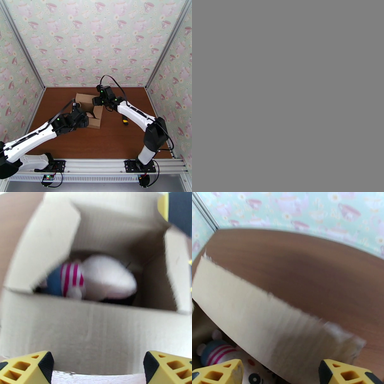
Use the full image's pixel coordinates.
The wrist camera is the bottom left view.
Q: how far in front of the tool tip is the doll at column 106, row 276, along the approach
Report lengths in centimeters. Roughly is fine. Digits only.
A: 12
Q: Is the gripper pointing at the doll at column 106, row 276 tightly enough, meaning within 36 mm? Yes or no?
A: Yes.
